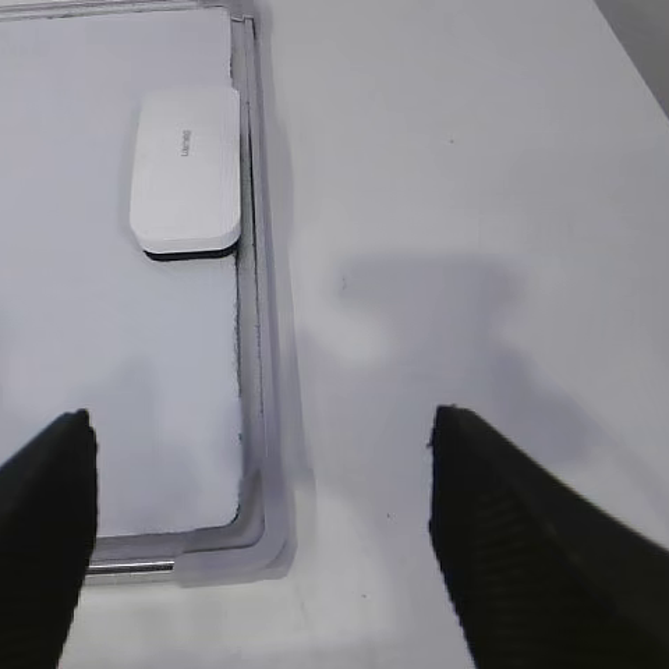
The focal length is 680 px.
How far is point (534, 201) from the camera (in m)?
0.414
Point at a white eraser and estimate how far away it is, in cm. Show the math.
Location: (184, 194)
Edges: (134, 170), (239, 170)
Apparent size = 239 - 134 = 105 px
True size ~ 6.0 cm
Distance = focal length * true size / apparent size = 680 * 6.0 / 105 = 38.9 cm
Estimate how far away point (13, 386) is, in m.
0.344
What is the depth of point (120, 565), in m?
0.281
